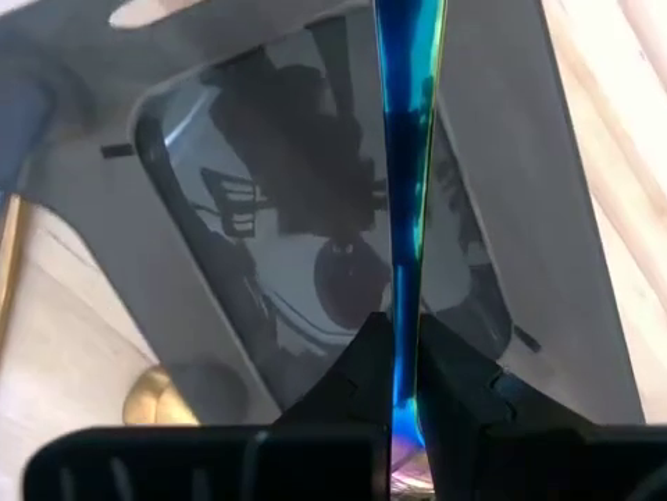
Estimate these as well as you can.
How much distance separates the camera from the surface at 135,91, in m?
The depth is 0.19 m.
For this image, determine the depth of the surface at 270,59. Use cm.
About 19 cm from the camera.
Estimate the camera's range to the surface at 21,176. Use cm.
Maybe 19 cm.
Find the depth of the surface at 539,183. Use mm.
Estimated at 204 mm.
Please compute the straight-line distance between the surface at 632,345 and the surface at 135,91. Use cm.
Best guess: 27 cm.
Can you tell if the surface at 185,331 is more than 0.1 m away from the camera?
Yes.
